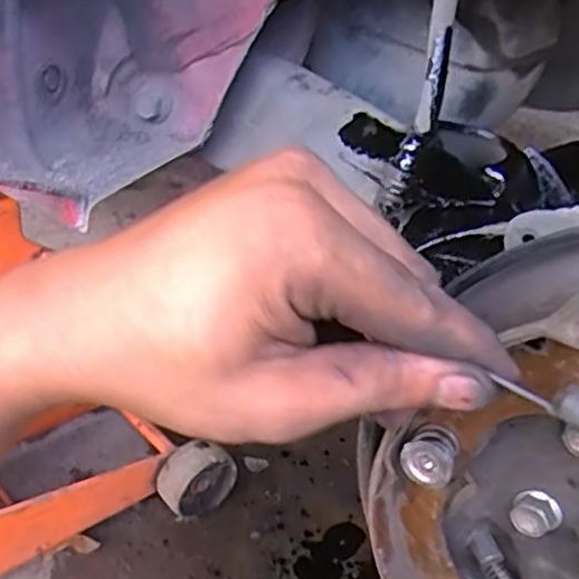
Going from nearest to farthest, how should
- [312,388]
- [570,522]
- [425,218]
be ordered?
[312,388], [570,522], [425,218]

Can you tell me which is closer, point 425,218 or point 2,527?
point 425,218

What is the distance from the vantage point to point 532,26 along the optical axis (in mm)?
652

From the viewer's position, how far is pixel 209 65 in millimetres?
461

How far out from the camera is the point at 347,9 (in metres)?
0.539

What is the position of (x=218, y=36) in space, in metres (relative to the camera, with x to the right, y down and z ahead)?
(-0.045, -0.152, 0.447)

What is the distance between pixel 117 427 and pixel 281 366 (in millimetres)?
826

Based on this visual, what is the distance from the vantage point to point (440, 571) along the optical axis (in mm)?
289

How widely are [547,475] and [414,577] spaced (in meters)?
0.074

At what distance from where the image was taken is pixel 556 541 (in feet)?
0.941

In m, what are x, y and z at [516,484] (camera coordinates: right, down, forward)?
(0.091, 0.080, 0.288)

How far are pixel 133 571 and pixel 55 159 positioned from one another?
0.510 m

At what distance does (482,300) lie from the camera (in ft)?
0.880

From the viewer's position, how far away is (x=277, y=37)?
0.515 meters

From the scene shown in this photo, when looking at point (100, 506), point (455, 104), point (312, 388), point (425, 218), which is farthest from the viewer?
point (100, 506)

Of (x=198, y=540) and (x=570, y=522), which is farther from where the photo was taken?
(x=198, y=540)

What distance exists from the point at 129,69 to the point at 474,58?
26.9 centimetres

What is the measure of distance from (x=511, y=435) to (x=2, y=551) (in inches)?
23.56

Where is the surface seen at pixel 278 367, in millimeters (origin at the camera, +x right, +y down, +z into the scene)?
(-3, 21, 187)

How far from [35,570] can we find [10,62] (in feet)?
1.815

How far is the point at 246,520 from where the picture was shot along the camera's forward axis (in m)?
0.842

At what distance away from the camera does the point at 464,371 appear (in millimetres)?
197

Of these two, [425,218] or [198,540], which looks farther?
[198,540]
